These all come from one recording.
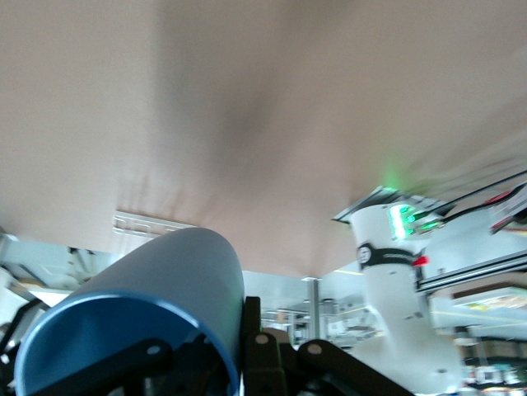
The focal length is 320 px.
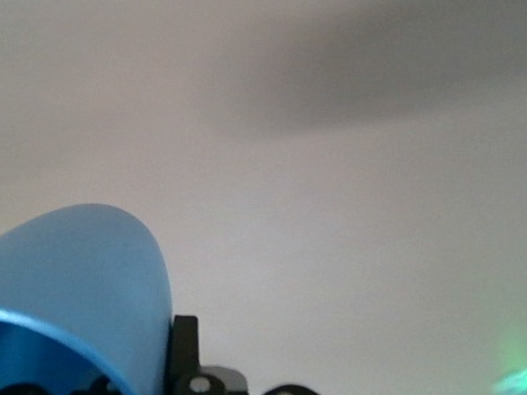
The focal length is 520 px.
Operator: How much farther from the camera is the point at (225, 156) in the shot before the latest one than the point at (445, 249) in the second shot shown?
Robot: 200 mm
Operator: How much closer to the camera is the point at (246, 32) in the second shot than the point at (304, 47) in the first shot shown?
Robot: 99 mm
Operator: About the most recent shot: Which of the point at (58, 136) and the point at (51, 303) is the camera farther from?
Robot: The point at (58, 136)
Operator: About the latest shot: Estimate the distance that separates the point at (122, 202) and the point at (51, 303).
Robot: 327 mm
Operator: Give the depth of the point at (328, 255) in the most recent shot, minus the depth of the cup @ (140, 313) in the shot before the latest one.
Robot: 282 mm
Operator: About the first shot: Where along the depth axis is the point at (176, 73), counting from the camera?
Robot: 448 mm
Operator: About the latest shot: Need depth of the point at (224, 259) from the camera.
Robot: 457 mm
